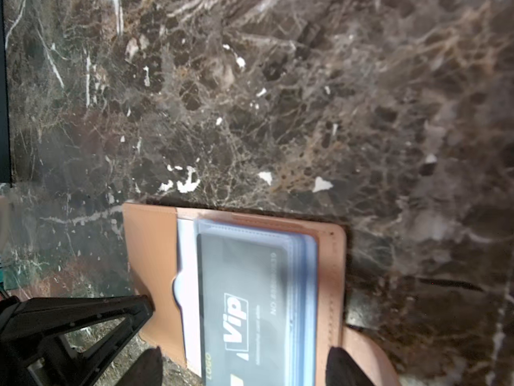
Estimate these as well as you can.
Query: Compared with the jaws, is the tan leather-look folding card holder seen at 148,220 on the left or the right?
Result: left
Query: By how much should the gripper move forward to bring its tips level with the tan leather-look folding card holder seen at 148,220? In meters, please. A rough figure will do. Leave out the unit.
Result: 0.10
